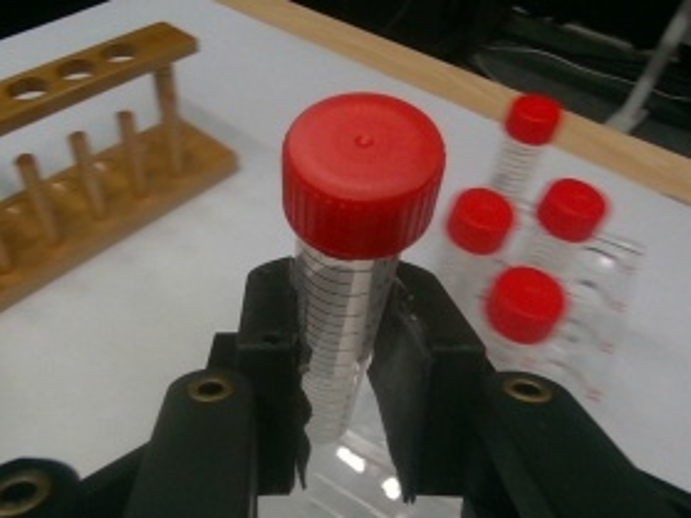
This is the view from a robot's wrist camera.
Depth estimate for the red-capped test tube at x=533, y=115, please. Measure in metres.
0.207 m
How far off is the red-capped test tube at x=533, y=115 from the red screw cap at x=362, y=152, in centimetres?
18.4 cm
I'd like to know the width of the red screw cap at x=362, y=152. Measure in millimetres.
16 mm
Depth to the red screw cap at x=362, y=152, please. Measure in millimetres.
54 mm
